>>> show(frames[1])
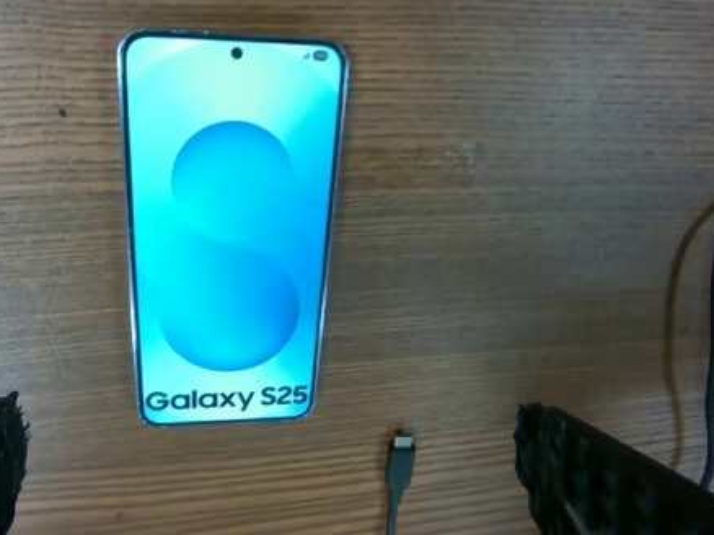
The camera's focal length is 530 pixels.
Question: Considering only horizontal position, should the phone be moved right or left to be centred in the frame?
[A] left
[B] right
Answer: B

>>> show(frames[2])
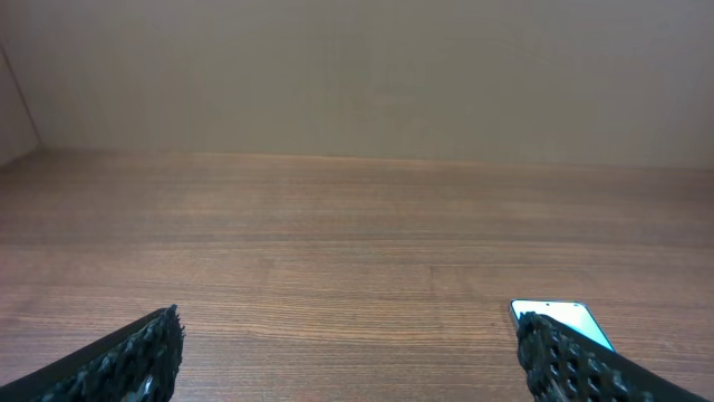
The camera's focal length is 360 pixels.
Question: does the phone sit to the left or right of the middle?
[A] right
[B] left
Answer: A

